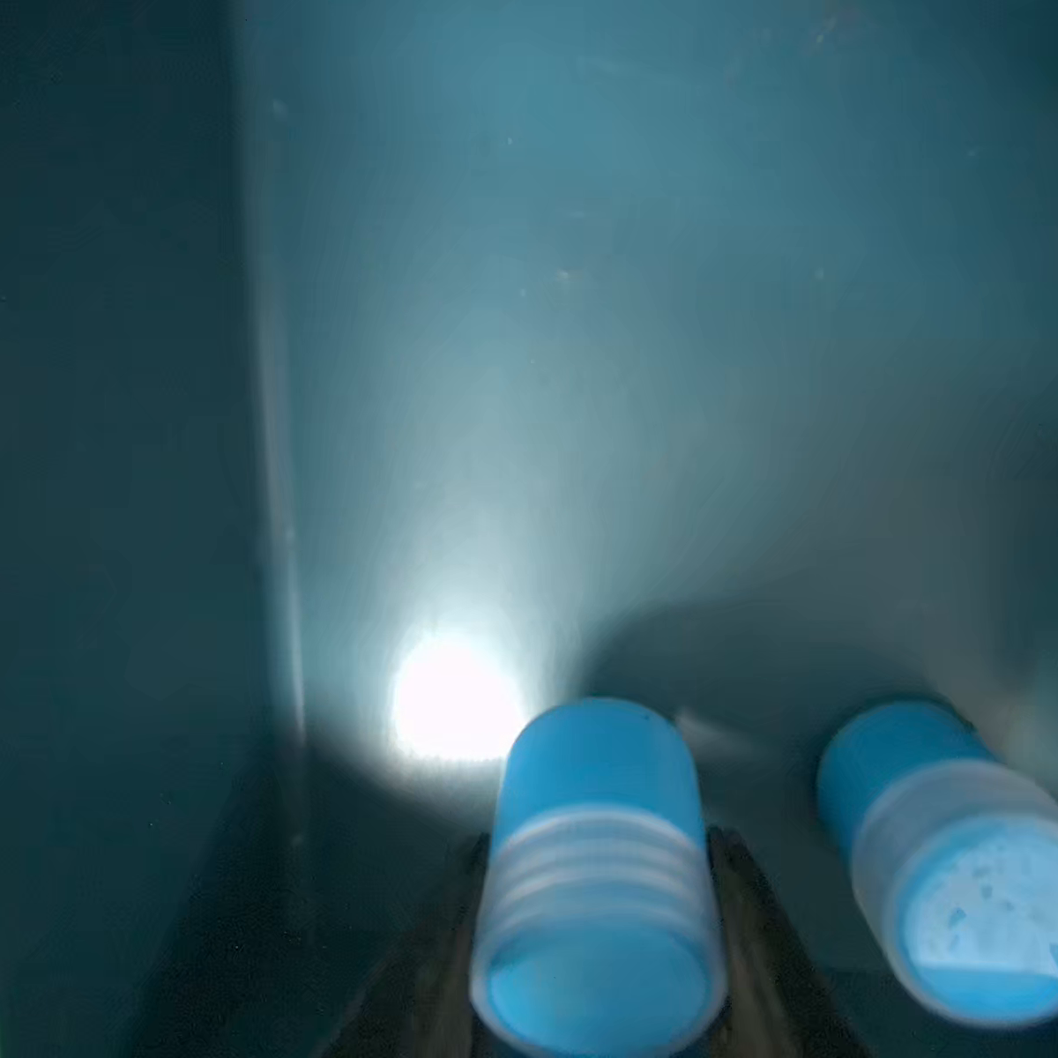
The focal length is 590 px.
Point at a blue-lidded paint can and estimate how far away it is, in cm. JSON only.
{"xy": [597, 953], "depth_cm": 7.1}
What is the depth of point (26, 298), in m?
0.067
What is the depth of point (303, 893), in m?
0.127
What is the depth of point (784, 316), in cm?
10.2
